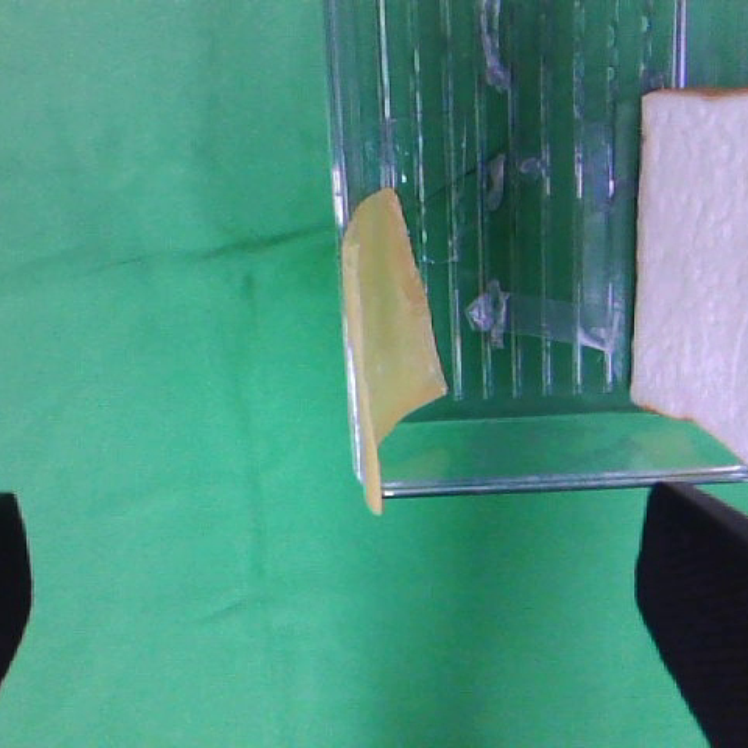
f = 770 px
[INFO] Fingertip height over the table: 17 cm
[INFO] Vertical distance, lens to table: 28 cm
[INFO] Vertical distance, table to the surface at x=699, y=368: 5 cm
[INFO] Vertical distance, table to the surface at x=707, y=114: 4 cm
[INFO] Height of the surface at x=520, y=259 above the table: 0 cm
